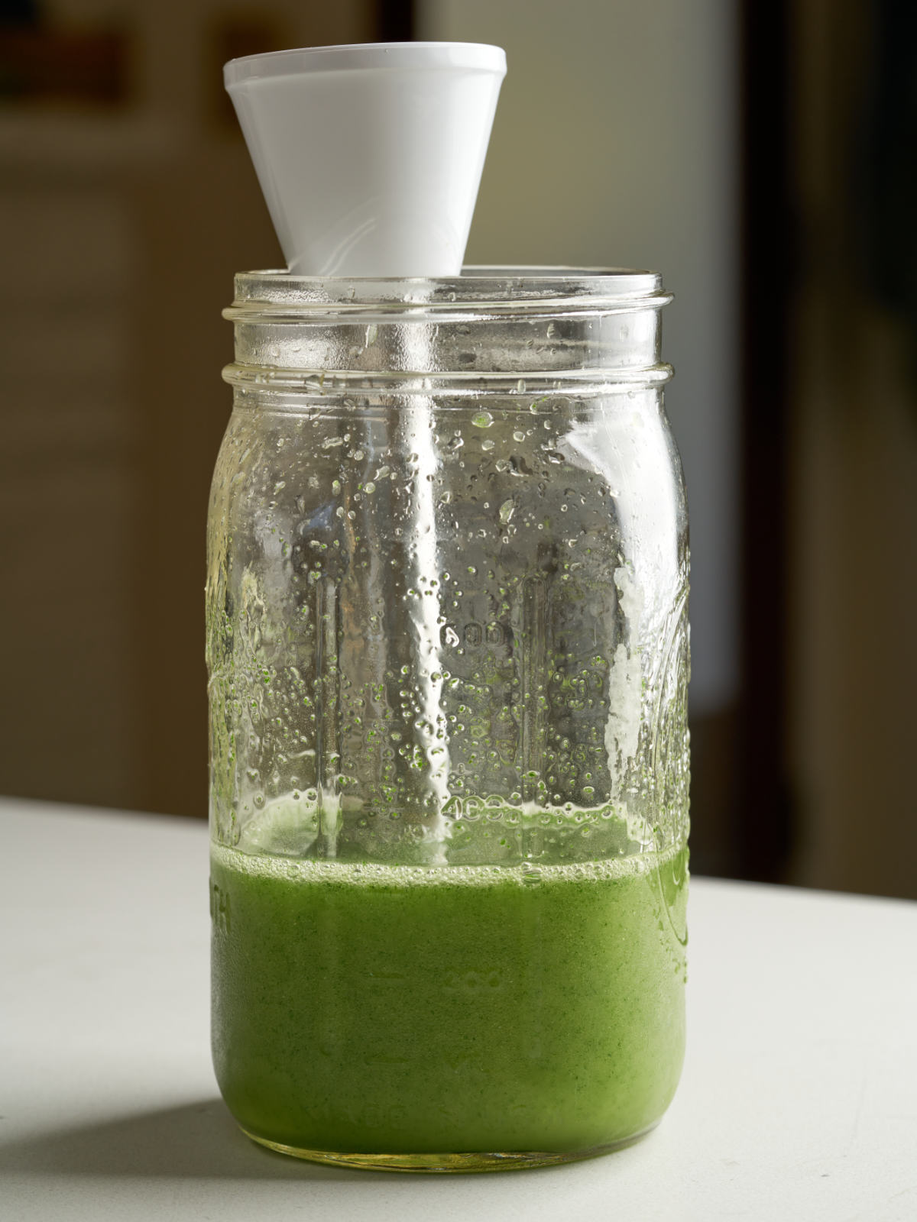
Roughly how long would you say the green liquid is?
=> Roughly 0.092 m at its longest.
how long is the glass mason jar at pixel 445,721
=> Probably 0.178 m.
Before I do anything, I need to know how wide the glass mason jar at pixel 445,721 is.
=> roughly 0.095 m
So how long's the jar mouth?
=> close to 0.085 m
